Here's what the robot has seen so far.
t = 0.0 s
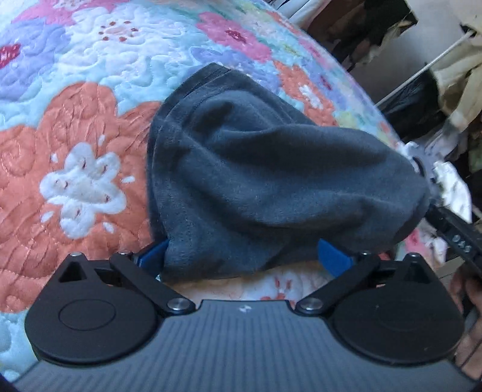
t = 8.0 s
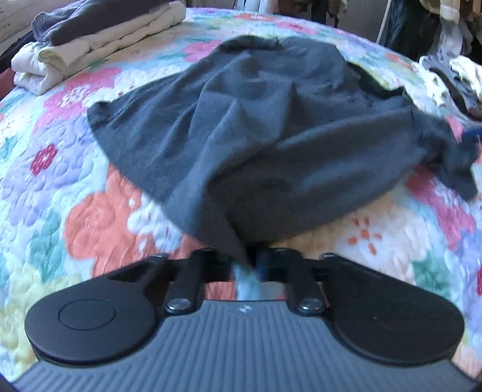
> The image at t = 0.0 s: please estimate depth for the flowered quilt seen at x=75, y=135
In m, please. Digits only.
0.126
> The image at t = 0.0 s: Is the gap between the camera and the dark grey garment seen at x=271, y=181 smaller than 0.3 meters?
yes
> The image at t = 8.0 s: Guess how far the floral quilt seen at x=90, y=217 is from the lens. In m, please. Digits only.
0.164
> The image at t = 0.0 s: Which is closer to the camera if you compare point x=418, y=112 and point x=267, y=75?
point x=267, y=75
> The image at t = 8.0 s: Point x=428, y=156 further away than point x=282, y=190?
yes
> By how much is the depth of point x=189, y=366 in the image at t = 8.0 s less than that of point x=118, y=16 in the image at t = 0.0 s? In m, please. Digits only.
0.157
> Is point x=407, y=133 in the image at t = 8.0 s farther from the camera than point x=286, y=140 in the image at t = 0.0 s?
yes
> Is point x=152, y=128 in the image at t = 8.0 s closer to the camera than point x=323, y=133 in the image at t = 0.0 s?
no
